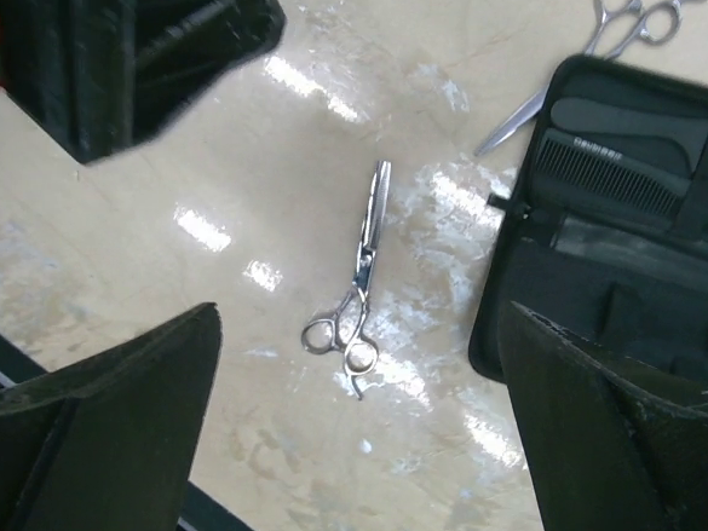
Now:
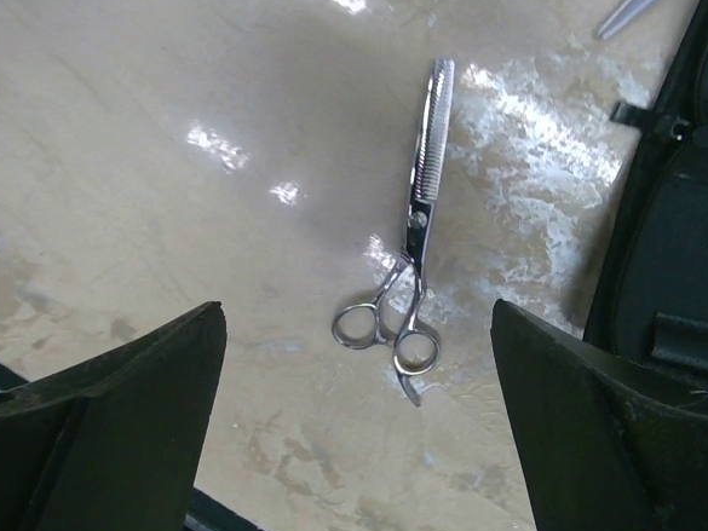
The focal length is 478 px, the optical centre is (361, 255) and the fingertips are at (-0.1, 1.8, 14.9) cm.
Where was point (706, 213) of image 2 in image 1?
[545, 264]
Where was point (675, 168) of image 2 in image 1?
[523, 235]
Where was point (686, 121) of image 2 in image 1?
[529, 206]
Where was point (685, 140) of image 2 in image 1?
[528, 218]
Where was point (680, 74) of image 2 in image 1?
[523, 177]
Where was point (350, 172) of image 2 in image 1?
[321, 228]
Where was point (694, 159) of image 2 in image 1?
[534, 229]
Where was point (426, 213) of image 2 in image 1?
[371, 257]
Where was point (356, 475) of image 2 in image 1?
[311, 461]
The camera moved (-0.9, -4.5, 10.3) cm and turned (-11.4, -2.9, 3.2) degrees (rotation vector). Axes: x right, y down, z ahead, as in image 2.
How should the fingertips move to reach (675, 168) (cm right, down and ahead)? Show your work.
In image 1: (523, 235)
Lens distortion: small
Without the rotation = (523, 235) rotated by (11.4, 2.9, -3.2) degrees = (552, 126)
Disparity in x = 552 - 675 = -123 px
Pixels from centre = 552 - 361 = 191 px
Depth = (focal length · move right - pixels from centre · move ahead) / disparity = (478 · (-0.9) - 191 · 10.3) / (-123) = (-430.2 - 1967.3) / (-123) = -2397.5 / (-123) = 19.5 cm
Right of the camera ≈ 13.0 cm
Down from the camera ≈ -3.6 cm
Offset = (right, down, depth) - fingertips = (13.0, -3.6, 19.5) - (-0.1, 1.8, 14.9) = (13.1, -5.4, 4.6) cm
Is that point where the fingertips would close? no
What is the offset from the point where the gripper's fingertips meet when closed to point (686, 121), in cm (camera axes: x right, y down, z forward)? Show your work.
In image 1: (529, 206)
Lens distortion: small
Without the rotation = (529, 206) rotated by (11.4, 2.9, -3.2) degrees = (559, 94)
Disparity in x = 559 - 686 = -127 px
Pixels from centre = 559 - 361 = 198 px
Depth = (focal length · move right - pixels from centre · move ahead) / disparity = (478 · (-0.9) - 198 · 10.3) / (-127) = (-430.2 - 2039.4) / (-127) = -2469.6 / (-127) = 19.4 cm
Right of the camera ≈ 13.4 cm
Down from the camera ≈ -5.5 cm
Offset = (right, down, depth) - fingertips = (13.4, -5.5, 19.4) - (-0.1, 1.8, 14.9) = (13.5, -7.3, 4.5) cm
Is that point where the fingertips would close? no
